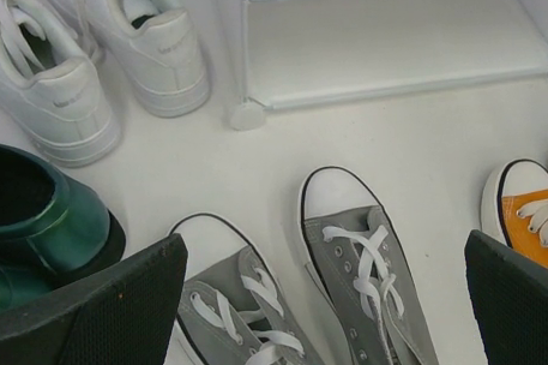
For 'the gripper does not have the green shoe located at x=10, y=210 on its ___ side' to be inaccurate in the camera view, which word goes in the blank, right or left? left
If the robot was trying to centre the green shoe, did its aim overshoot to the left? no
